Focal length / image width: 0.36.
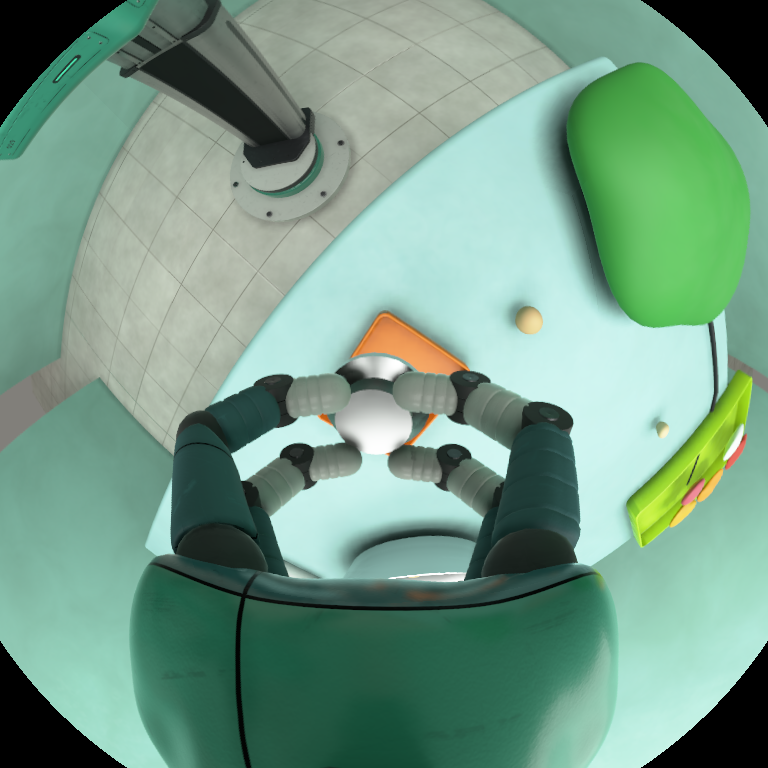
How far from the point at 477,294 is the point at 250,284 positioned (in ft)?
3.274

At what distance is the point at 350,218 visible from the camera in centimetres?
89.1

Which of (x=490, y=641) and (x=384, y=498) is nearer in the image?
(x=490, y=641)

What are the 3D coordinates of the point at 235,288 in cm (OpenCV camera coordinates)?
(-61.9, -39.8, 100.0)

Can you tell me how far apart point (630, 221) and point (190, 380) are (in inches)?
63.45

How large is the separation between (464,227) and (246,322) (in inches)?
41.12

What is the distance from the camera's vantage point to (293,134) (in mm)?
599

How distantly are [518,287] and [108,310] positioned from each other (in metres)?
1.928

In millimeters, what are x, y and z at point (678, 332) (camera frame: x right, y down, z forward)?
(541, -95, 298)

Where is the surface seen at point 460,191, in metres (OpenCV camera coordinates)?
(0.086, -0.215, 0.252)

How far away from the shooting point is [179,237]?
88.7 cm

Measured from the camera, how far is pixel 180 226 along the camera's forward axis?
0.865 meters

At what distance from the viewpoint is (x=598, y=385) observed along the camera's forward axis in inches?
13.72

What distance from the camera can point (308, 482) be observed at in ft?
0.385

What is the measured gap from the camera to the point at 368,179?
2.704ft

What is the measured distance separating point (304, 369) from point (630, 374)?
1.692 ft

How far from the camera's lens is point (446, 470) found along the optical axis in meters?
0.113

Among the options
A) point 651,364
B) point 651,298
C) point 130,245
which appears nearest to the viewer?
point 651,298

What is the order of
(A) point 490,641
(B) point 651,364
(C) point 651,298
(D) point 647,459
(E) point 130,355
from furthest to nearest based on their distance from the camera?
(E) point 130,355 → (D) point 647,459 → (B) point 651,364 → (C) point 651,298 → (A) point 490,641

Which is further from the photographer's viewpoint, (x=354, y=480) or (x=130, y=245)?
(x=130, y=245)

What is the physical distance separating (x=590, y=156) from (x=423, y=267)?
0.764 feet

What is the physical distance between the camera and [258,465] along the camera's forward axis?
1.394ft

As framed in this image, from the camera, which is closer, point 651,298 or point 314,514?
point 651,298
